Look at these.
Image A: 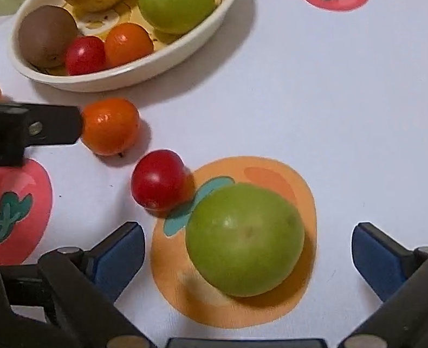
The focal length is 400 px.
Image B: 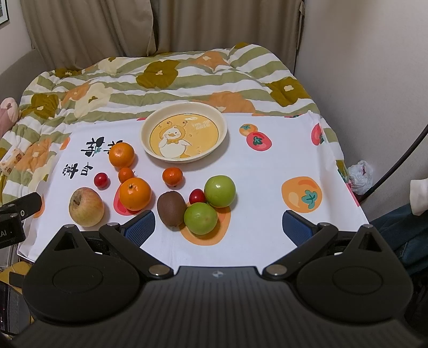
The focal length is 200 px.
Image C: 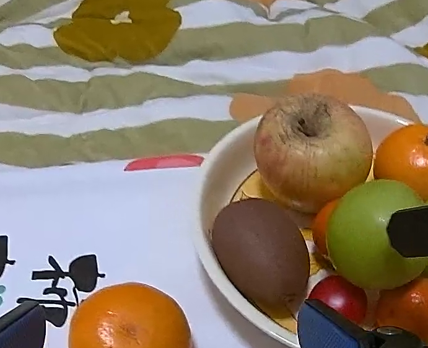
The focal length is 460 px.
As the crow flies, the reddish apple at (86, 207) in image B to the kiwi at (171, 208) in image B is 15.3 cm.
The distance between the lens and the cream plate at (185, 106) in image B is 50.3 cm.
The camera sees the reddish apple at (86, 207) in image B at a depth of 28.5 cm.
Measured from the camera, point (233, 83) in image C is 73.3 cm away.
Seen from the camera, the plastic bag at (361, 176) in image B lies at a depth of 70.8 cm.
